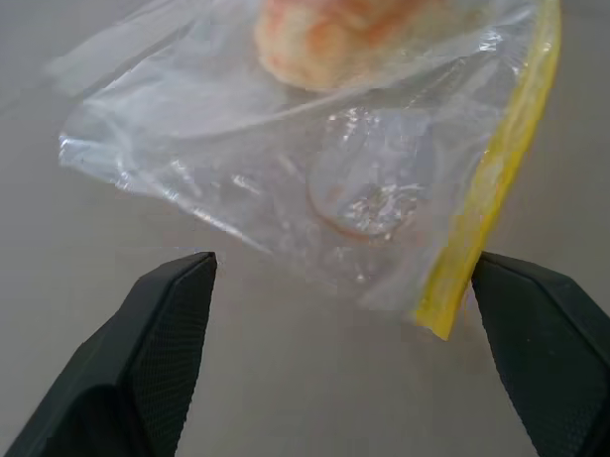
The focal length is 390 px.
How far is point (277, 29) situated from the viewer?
6.56 inches

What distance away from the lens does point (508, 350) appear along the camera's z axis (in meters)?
0.082

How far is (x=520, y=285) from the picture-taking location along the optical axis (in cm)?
7.8

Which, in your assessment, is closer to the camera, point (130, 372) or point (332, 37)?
point (130, 372)

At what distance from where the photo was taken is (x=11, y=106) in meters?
0.208

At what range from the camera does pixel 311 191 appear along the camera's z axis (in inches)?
5.40

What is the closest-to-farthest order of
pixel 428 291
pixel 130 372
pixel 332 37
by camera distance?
pixel 130 372
pixel 428 291
pixel 332 37

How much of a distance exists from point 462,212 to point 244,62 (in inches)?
5.25

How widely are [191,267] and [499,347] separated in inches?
2.71

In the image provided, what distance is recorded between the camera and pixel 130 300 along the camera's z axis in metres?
0.070

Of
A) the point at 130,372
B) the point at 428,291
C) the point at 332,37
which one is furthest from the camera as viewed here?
the point at 332,37

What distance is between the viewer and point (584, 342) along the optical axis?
61 mm

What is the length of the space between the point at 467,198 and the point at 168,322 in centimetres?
7.7

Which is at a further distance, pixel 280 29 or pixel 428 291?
pixel 280 29

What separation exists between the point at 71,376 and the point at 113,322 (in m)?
0.010

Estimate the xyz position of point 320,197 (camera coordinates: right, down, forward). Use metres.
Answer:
(0.005, -0.010, 0.135)

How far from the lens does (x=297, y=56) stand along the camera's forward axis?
6.50 inches

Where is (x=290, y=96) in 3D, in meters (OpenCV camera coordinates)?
(-0.006, -0.056, 0.167)

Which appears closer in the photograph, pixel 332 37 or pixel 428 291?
pixel 428 291

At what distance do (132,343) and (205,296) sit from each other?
1.35 inches

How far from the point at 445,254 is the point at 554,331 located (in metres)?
0.031

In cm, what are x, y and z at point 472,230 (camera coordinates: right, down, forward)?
(4.0, 0.0, 9.4)

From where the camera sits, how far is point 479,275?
0.296 feet
